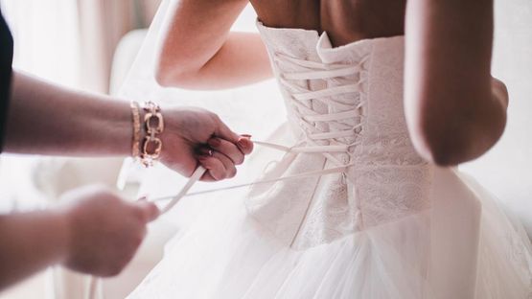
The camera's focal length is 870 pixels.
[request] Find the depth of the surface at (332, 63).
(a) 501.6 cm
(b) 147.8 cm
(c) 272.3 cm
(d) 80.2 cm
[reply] (d) 80.2 cm
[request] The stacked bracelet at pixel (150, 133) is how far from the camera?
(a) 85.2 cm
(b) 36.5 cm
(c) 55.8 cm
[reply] (a) 85.2 cm
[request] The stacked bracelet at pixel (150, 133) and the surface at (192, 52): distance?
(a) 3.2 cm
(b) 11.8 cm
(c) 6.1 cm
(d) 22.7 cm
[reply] (b) 11.8 cm
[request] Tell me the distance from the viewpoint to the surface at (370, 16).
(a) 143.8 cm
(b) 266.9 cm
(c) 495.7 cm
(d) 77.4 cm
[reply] (d) 77.4 cm
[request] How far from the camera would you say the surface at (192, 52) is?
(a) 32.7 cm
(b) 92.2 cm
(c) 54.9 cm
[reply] (b) 92.2 cm
